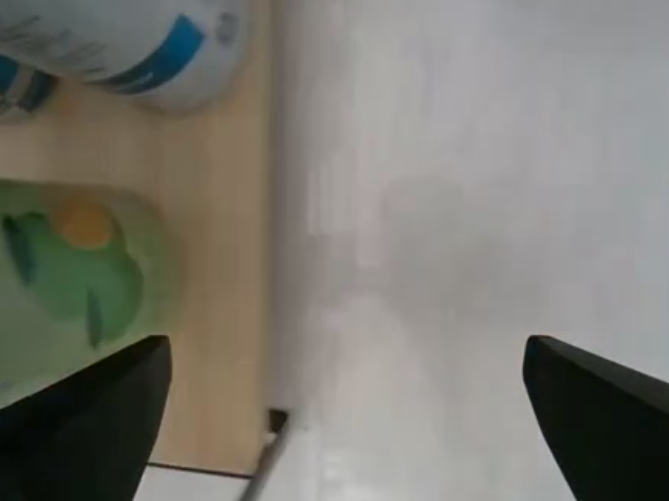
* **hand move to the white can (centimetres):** 4.5 to the left, 6.6 up, 3.2 forward
